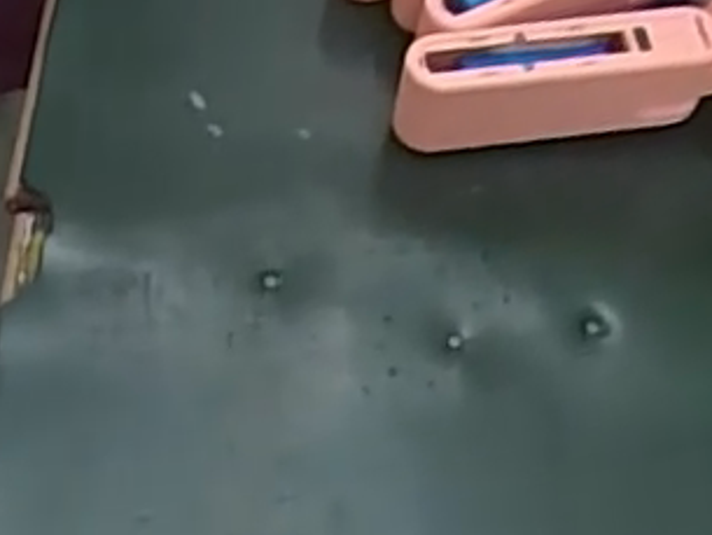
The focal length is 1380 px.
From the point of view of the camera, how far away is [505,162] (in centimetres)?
47.0

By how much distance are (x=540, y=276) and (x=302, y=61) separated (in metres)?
0.110

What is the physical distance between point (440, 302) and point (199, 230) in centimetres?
8.1

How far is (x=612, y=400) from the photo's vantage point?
1.462 ft

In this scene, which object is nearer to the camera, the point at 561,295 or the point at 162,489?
the point at 162,489

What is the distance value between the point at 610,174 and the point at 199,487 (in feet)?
0.574

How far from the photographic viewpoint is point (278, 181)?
18.06 inches

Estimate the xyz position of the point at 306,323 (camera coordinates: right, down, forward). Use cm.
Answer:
(-1.6, 1.7, 43.7)

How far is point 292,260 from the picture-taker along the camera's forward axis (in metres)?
0.447

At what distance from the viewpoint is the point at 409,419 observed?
430 millimetres

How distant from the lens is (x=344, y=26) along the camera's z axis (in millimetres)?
490

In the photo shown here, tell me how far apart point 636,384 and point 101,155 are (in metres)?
0.186

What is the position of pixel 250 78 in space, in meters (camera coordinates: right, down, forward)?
(-0.036, -0.065, 0.474)

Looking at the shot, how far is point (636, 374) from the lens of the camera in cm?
45.1

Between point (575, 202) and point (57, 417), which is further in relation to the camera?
point (575, 202)

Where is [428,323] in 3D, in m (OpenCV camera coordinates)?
(0.022, 0.017, 0.442)

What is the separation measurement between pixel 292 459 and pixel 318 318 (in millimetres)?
45

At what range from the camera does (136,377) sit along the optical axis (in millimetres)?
422

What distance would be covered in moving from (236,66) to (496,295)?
0.119m

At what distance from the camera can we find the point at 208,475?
0.416 meters

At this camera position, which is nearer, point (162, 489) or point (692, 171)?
point (162, 489)
